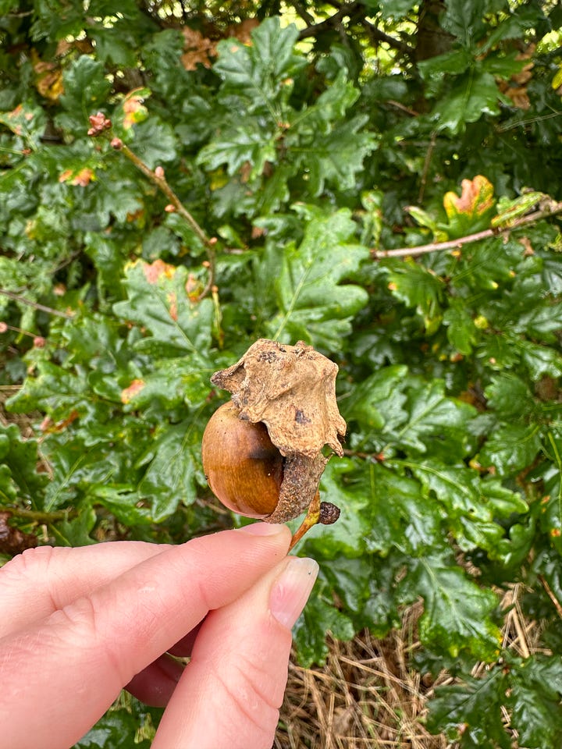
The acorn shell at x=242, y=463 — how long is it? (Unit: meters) 0.023 meters
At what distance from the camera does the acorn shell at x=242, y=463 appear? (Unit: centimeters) 14.1 centimeters
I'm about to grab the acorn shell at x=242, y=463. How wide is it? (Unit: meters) 0.015 meters
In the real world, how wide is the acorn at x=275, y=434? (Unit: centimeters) 2.6 centimeters
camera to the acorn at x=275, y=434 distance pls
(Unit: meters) 0.141 meters
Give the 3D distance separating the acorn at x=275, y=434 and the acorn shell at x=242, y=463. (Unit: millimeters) 9 millimeters
